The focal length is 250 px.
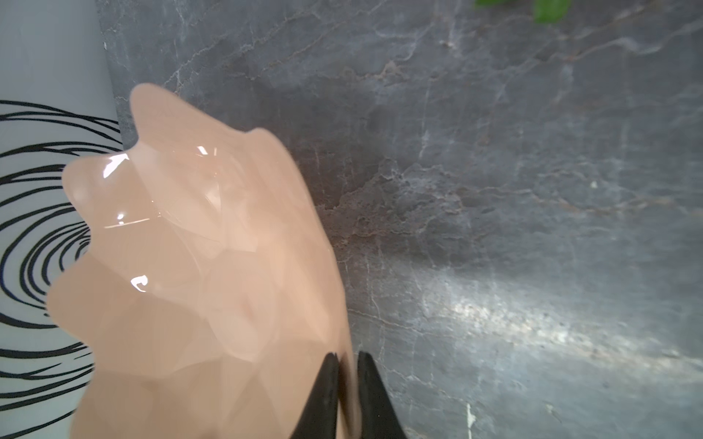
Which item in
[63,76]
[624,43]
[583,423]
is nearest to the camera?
[624,43]

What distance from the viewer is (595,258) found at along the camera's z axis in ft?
0.334

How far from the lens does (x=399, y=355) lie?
15.2cm

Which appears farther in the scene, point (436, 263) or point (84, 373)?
point (84, 373)

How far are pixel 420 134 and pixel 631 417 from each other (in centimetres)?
15.0

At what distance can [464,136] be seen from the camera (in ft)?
0.372

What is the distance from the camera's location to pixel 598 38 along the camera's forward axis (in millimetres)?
89

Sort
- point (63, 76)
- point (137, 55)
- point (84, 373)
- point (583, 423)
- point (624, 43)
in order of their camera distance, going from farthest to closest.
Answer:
point (84, 373)
point (63, 76)
point (137, 55)
point (583, 423)
point (624, 43)

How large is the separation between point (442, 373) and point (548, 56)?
0.496 feet

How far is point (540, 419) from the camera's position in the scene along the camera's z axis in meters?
0.123

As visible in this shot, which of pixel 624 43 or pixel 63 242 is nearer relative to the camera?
pixel 624 43

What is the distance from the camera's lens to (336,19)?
0.128 metres

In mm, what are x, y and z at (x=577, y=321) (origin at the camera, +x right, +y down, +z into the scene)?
(102, 41, 109)

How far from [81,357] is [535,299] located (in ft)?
1.492

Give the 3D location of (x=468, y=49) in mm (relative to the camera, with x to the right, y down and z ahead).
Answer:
(52, -70, 106)

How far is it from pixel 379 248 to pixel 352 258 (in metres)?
0.020

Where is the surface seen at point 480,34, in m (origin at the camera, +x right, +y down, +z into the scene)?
(0.055, -0.075, 0.103)

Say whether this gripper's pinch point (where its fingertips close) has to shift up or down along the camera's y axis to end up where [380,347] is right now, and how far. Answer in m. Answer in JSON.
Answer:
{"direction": "down", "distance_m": 0.023}

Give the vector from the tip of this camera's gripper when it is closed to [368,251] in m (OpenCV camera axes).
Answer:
(0.012, -0.035, 0.052)

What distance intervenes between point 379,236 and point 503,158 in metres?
0.069

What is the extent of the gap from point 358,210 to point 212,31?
5.95 inches

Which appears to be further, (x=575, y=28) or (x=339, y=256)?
(x=339, y=256)

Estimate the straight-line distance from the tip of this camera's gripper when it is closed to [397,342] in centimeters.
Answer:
6.6

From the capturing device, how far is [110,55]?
0.722 feet

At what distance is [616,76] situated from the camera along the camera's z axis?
89 millimetres

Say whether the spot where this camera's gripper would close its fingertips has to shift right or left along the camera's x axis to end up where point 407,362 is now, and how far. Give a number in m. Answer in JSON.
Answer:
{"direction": "right", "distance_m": 0.036}

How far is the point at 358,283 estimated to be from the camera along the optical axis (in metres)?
0.154
